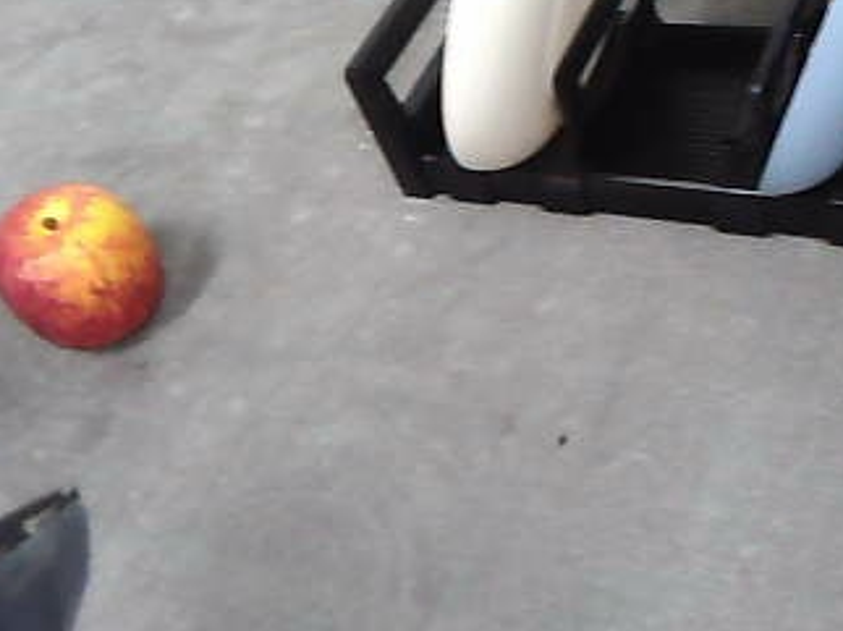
how wide the apple is? Answer: 3.1 inches
